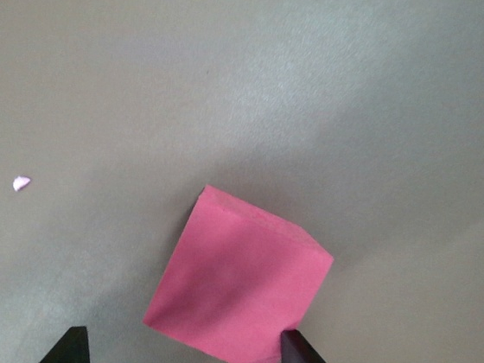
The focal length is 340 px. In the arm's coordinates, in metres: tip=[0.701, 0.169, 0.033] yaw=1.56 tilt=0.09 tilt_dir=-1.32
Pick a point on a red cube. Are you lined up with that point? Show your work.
Red cube: at (237, 280)
Where the gripper would land: (196, 297)
Offset right in the image ≈ 0.024 m
Offset up in the image ≈ 0.033 m
Image right, in the arm's axes = (cos(yaw), sin(yaw)) = (cos(1.56), sin(1.56)) = (0.011, 1.000)
Image up, in the arm's axes = (-sin(yaw), cos(yaw)) = (-1.000, 0.011)
Move = offset right · image right + offset up · image up = 0.024 · (0.011, 1.000) + 0.033 · (-1.000, 0.011) = (-0.033, 0.024) m
New position = tip + move = (0.701, 0.169) + (-0.033, 0.024) = (0.668, 0.193) m
Distance to move = √((-0.033)² + 0.024²) = 0.041 m
Lined up (within 0.02 m)? 0.041 ≥ 0.02, so no
